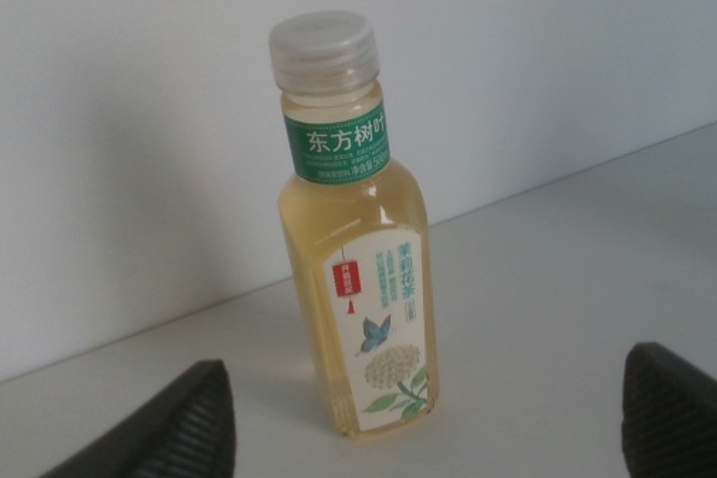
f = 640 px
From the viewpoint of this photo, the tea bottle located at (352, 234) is 25.3 centimetres away.
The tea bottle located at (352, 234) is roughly 6.0 centimetres across.
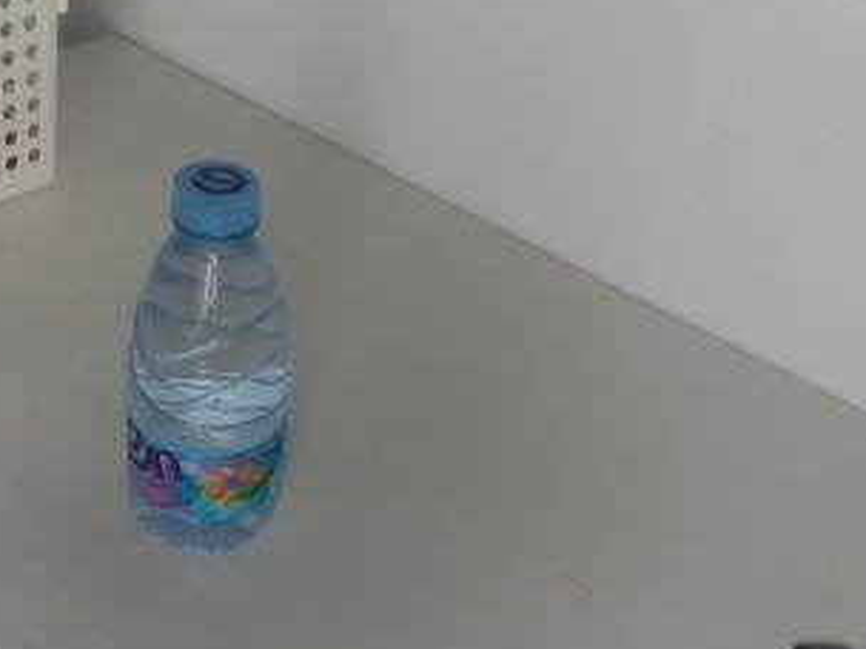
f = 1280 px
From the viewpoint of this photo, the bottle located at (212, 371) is 46.2 centimetres away.
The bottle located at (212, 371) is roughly 5.9 centimetres across.
